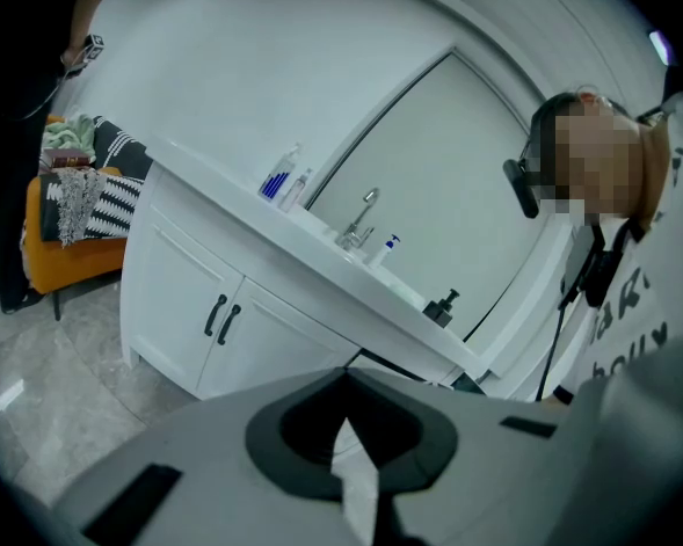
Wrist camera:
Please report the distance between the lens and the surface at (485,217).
0.950 meters
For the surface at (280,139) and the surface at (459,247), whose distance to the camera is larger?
The surface at (459,247)
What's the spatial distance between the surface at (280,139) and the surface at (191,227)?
0.609 meters
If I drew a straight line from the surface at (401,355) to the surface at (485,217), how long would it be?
1.157 meters
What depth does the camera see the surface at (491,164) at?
0.857 meters
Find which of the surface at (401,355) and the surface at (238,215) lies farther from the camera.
The surface at (401,355)
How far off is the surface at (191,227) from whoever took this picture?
0.286 meters
